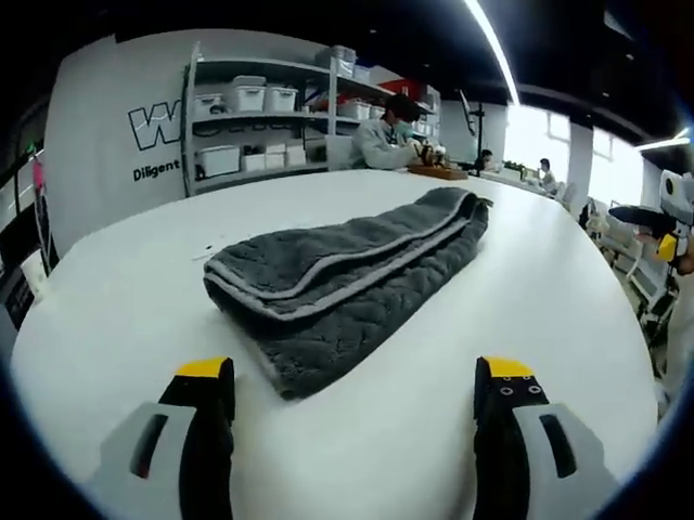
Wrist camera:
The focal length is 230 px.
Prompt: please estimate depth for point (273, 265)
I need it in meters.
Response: 0.157 m

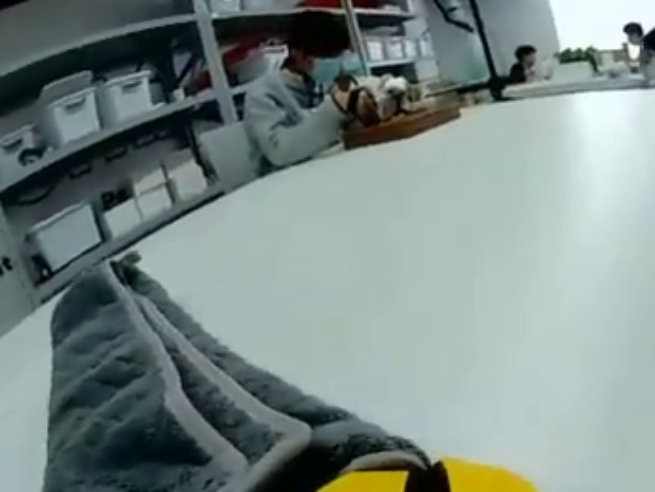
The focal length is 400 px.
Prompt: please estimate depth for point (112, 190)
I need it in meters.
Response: 2.456 m

